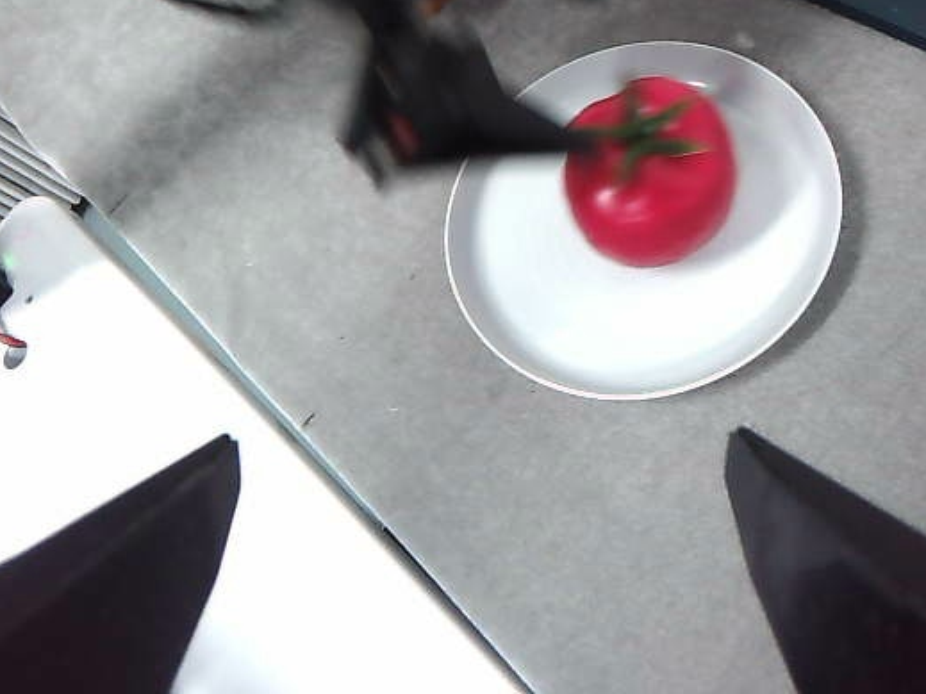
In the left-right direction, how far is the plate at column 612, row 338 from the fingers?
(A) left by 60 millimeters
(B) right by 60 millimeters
B
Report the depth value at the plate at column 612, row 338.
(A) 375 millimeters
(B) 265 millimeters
A
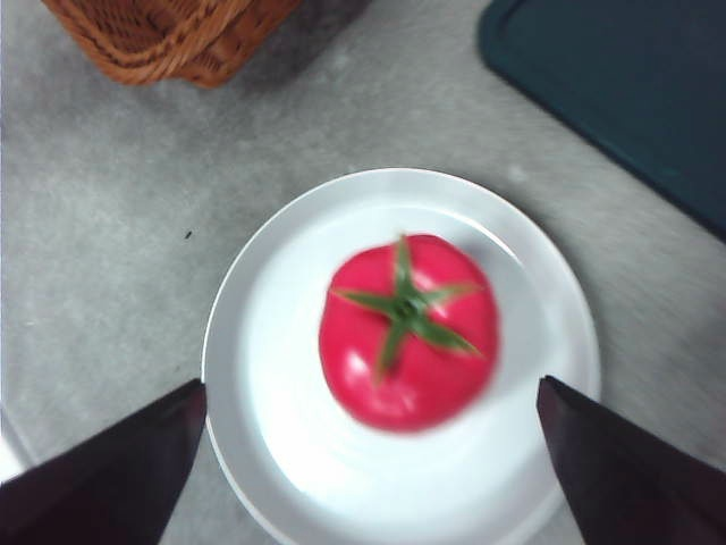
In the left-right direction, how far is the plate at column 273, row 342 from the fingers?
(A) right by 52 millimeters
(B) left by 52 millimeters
B
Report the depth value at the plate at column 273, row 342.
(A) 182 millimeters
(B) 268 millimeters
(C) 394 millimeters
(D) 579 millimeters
B
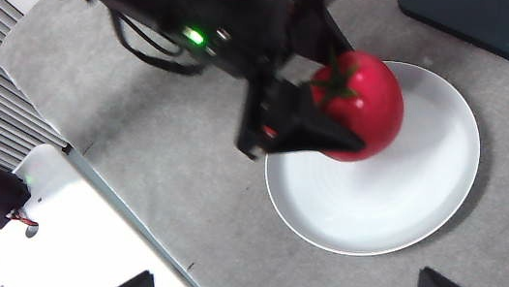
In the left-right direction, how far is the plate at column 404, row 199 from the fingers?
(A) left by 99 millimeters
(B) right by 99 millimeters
B
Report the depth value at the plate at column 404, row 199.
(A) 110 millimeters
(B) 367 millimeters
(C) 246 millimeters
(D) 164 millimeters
B
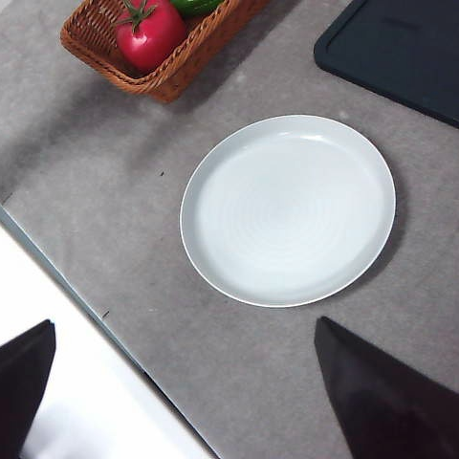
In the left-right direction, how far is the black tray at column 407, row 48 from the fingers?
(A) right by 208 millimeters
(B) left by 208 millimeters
A
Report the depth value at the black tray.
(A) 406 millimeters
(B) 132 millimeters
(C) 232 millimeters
A
